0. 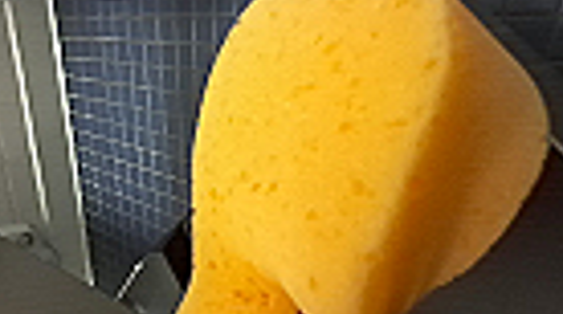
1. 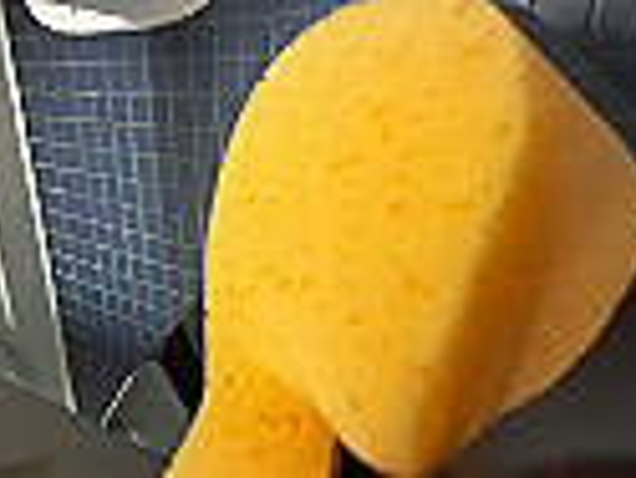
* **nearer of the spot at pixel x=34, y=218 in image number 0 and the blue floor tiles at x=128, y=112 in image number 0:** blue floor tiles at x=128, y=112 in image number 0
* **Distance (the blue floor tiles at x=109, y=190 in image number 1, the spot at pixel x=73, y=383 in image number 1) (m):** 0.636
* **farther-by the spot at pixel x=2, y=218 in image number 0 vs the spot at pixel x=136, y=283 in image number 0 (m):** 0.445
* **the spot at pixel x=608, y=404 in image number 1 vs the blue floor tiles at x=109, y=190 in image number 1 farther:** blue floor tiles at x=109, y=190 in image number 1
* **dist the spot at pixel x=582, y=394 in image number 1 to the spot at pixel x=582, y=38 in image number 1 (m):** 0.358
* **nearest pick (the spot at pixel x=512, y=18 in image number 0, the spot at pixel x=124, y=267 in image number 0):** spot at pixel x=512, y=18 in image number 0
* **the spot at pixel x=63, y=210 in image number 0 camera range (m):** 1.110
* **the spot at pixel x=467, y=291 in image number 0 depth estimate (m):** 0.246
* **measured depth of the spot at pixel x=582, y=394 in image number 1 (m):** 0.231
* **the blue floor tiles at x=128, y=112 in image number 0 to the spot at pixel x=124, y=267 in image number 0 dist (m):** 0.510
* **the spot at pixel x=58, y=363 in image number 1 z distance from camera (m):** 1.170
